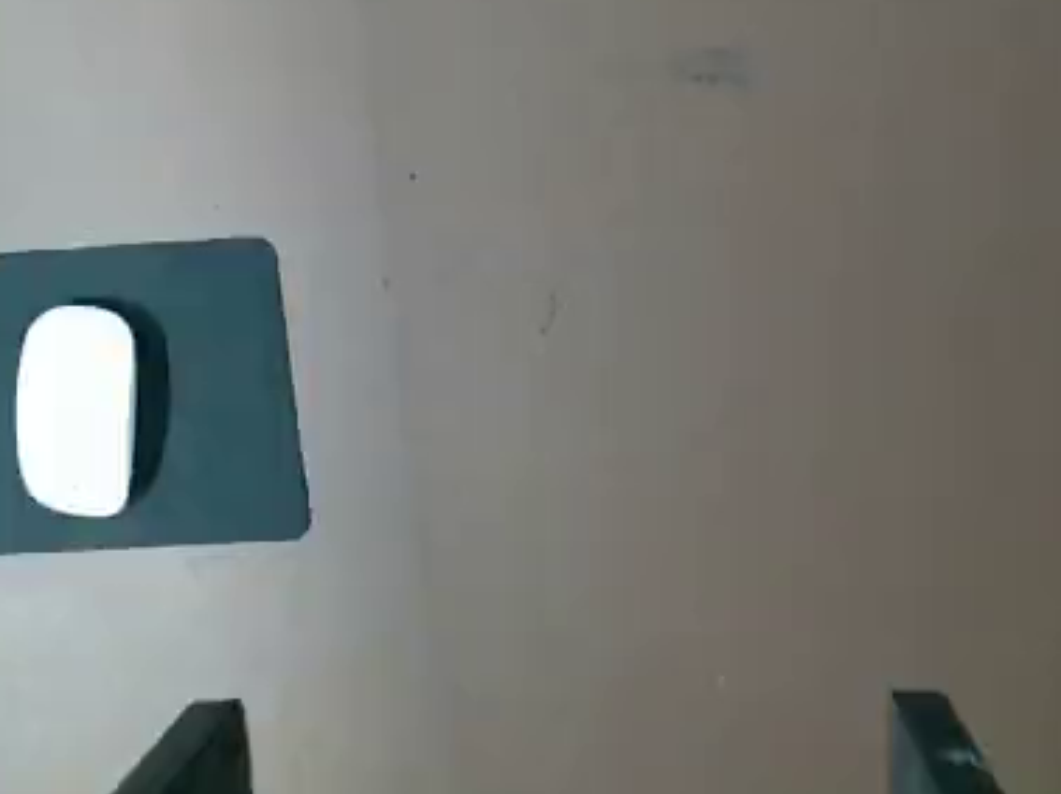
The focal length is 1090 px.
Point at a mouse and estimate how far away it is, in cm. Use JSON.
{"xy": [77, 366], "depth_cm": 55.3}
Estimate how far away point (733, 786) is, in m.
0.605
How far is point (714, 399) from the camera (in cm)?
57.0
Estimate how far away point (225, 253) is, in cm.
56.3
